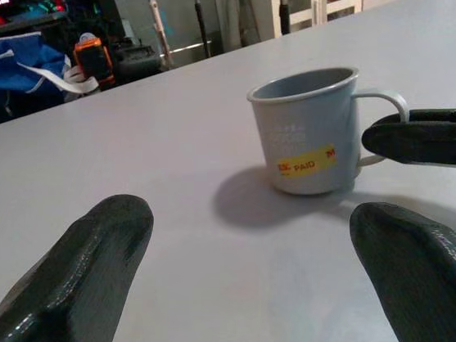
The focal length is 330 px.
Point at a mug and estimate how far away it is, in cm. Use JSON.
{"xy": [304, 111], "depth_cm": 21.8}
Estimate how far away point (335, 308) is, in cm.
17.5
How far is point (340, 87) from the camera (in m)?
0.215
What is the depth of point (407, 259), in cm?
7.5
